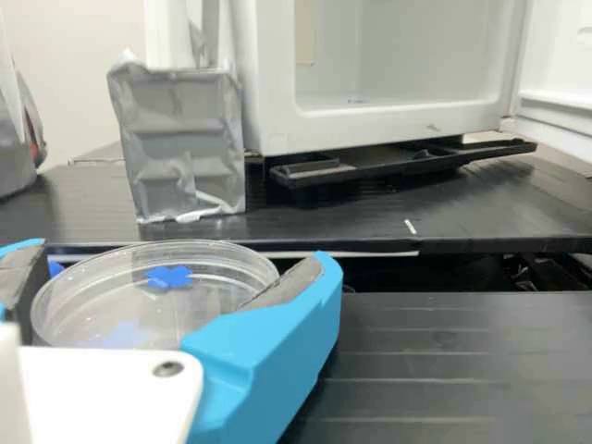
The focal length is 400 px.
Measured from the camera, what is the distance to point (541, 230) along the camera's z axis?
11.14 inches

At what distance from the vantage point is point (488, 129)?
0.47m

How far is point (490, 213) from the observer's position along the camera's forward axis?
1.047 feet

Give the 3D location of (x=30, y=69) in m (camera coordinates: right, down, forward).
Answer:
(-0.459, -0.260, 0.697)

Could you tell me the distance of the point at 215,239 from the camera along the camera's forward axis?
0.934 ft

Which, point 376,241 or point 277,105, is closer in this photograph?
point 376,241

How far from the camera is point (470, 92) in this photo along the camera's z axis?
0.50 m

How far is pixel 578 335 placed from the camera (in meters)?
0.17

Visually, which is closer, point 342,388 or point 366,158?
point 342,388

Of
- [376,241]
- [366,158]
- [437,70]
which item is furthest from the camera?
[437,70]

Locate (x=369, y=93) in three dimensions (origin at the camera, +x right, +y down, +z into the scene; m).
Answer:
(0.113, -0.208, 0.658)

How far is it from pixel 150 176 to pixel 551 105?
36.3cm

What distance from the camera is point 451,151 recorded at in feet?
1.49

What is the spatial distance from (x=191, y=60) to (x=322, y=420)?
0.965 ft

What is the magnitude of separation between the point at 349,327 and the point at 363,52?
58.8 centimetres

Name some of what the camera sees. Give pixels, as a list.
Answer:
- petri dish [130, 300]

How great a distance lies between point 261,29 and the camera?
1.029ft

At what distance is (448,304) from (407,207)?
0.16m
